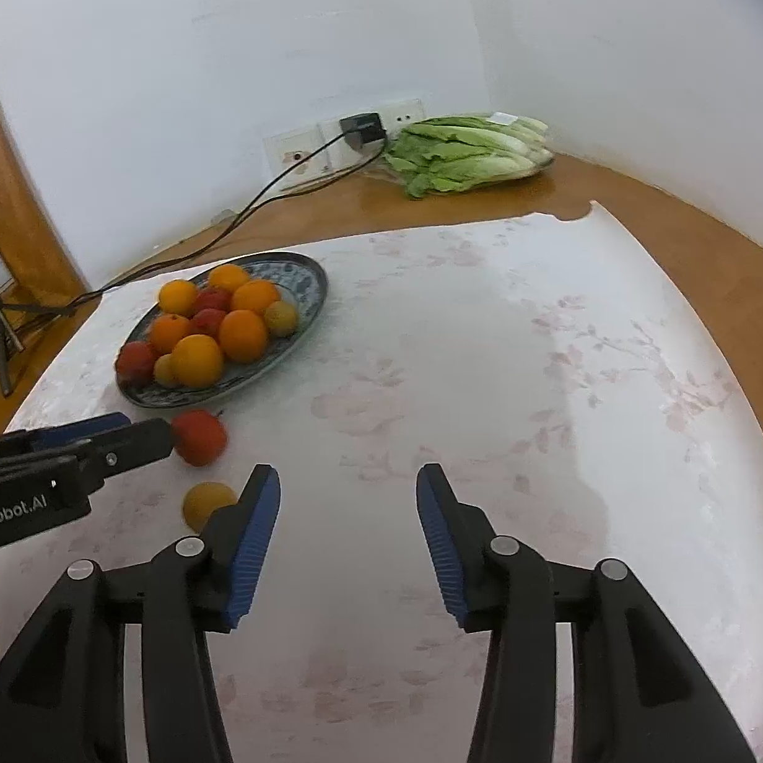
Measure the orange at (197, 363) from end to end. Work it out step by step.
Actual size: about 3.2 cm
Edge pixels: (197, 334), (197, 388)
Size in the image = 388 - 334 = 54 px
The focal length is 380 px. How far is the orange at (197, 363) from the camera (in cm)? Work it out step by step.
Distance = focal length * actual size / size in the image = 380 * 3.2 / 54 = 22.5 cm
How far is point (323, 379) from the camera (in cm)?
22.1
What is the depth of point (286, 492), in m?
0.174
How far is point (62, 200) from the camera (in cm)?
37.6
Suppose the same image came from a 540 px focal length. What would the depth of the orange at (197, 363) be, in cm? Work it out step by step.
Distance = focal length * actual size / size in the image = 540 * 3.2 / 54 = 32.0 cm
